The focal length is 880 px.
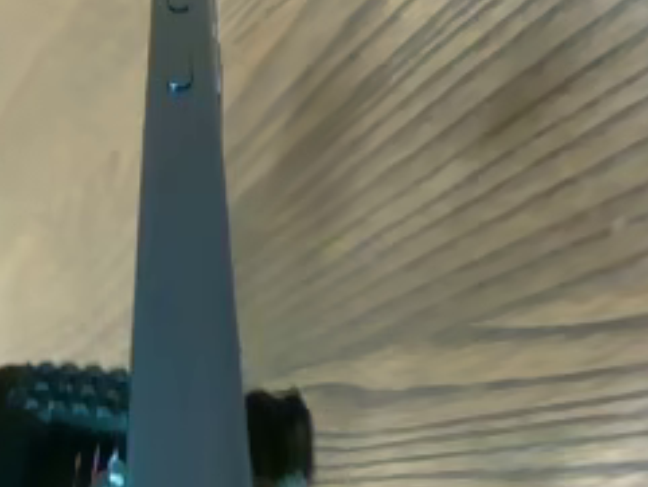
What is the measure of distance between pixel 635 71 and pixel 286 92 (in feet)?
0.418

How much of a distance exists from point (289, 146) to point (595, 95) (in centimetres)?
11.6

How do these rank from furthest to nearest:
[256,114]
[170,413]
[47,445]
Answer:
1. [256,114]
2. [47,445]
3. [170,413]

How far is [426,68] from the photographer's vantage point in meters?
0.250

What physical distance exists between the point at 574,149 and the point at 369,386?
3.85 inches

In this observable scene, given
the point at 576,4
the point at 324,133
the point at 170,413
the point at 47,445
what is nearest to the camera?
the point at 170,413

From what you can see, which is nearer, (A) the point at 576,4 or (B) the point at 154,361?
(B) the point at 154,361

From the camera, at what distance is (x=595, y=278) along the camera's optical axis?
0.695 ft

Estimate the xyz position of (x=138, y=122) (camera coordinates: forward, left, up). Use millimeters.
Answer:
(380, 83, 54)

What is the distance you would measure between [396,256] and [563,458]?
7.2 cm

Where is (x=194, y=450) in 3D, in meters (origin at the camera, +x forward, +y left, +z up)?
(0.066, 0.010, -0.016)

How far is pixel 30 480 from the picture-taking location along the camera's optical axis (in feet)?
0.529

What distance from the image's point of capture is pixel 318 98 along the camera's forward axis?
286mm

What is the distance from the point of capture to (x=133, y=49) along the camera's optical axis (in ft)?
1.255

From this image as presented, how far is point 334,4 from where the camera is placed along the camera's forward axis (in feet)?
0.912

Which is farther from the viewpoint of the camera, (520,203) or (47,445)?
(520,203)

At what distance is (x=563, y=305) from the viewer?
0.719 feet

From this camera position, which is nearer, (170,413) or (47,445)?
(170,413)

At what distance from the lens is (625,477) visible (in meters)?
0.209

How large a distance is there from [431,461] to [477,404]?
0.024 m

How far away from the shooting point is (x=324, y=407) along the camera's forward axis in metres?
0.289

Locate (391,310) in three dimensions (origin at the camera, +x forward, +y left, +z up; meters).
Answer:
(0.263, -0.019, -0.019)

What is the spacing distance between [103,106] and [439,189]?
0.706 feet
